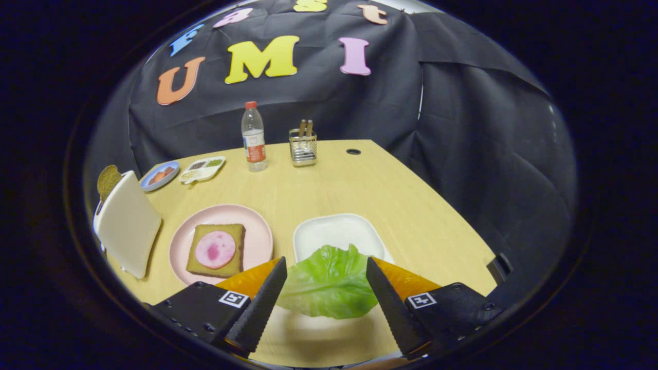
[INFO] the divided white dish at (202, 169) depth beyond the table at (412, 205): 7.0 cm
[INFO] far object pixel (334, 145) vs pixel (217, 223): Pixel (334, 145)
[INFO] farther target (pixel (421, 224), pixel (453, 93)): Pixel (453, 93)
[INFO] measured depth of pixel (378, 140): 91.8 cm
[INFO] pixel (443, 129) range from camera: 65.4 cm
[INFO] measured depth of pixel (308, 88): 65.7 cm
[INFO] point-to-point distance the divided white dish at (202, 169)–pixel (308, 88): 63.1 cm
